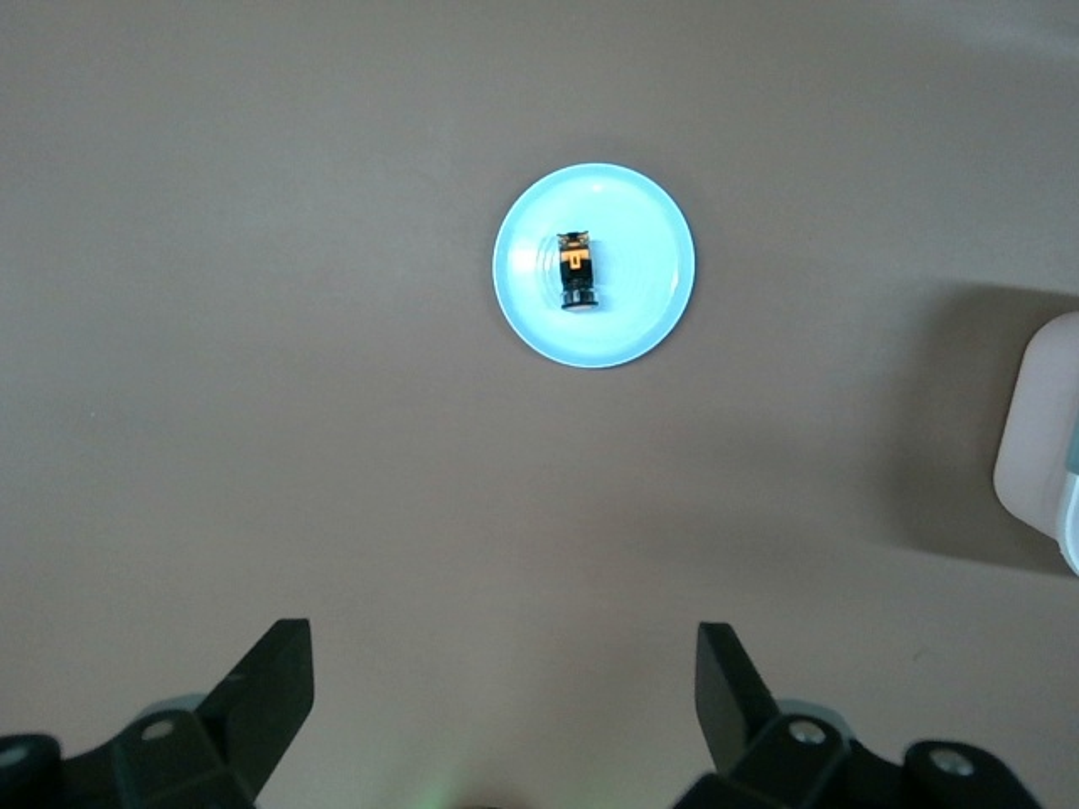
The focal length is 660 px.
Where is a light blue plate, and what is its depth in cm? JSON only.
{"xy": [643, 243], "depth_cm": 60.7}
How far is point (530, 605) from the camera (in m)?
0.669
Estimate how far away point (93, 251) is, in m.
0.659
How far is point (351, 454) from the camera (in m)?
0.664
